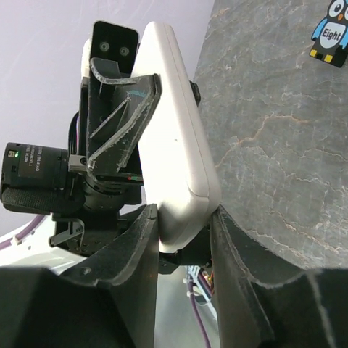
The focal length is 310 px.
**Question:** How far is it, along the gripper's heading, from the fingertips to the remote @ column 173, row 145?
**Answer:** 19 mm

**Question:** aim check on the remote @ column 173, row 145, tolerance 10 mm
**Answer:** No

